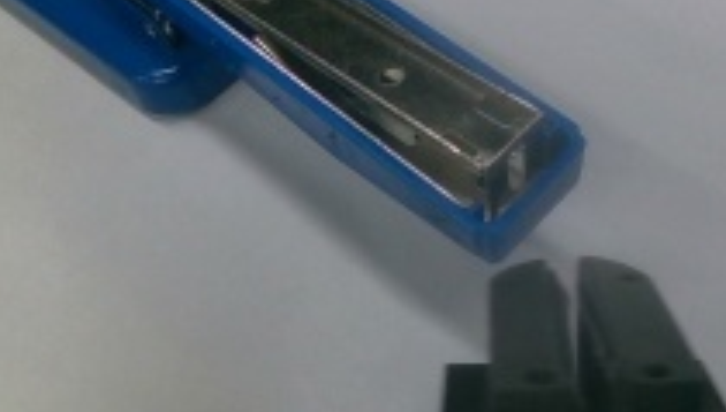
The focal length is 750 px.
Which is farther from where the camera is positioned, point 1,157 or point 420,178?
point 1,157

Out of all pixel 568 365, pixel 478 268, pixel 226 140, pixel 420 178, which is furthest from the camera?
pixel 226 140

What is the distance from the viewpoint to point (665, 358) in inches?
2.93

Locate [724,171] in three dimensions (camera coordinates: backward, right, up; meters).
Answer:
(-0.143, 0.072, 0.007)

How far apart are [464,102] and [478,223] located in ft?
0.07

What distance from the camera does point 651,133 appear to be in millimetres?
150

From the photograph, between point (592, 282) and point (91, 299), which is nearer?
point (592, 282)

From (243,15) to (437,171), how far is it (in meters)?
0.05

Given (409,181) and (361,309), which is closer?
(409,181)

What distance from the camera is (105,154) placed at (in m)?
0.17

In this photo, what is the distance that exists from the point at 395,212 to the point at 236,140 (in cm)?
3.9

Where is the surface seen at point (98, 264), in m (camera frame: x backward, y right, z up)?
(-0.158, -0.051, -0.012)

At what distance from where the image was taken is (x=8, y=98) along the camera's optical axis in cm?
18.4

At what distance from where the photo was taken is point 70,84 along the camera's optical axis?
0.18 metres

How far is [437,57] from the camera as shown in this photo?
0.407 feet

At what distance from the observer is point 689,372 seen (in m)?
0.07

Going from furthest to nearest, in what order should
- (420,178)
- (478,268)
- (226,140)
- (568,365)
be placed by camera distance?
(226,140) > (478,268) > (420,178) > (568,365)

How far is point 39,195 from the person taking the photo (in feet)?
0.55

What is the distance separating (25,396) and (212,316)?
0.04 metres

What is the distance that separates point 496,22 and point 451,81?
5.9 cm

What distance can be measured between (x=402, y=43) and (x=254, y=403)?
68mm

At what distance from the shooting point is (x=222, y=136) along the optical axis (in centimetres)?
16.8

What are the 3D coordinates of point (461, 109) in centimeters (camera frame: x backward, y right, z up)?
(-11.7, 1.5, 1.5)
